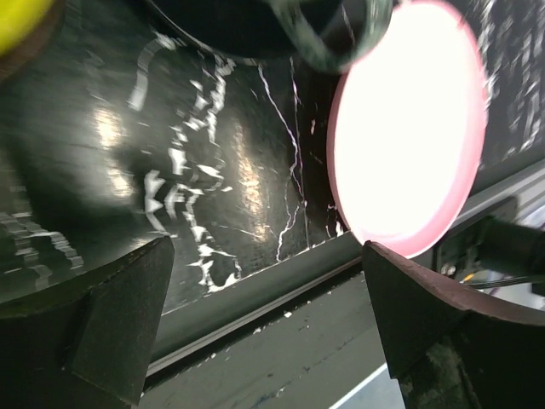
- depth from camera for the black saucer at (239,29)
- The depth is 17.4cm.
- What is the lateral distance, with direction, from the gripper tips to the black saucer at (239,29)?
- Best guess: 1.7cm to the left.
